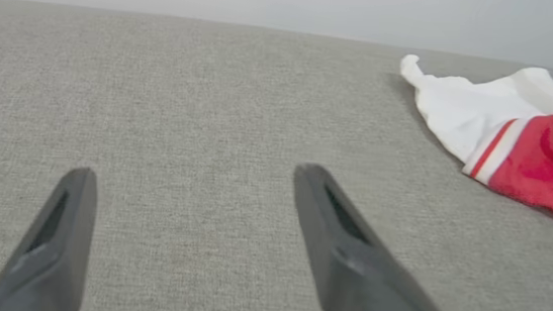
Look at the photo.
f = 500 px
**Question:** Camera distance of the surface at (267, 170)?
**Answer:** 12 in

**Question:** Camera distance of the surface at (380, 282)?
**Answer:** 3 in

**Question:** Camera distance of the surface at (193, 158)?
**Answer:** 11 in

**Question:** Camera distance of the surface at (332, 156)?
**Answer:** 12 in

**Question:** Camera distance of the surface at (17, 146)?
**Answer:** 11 in

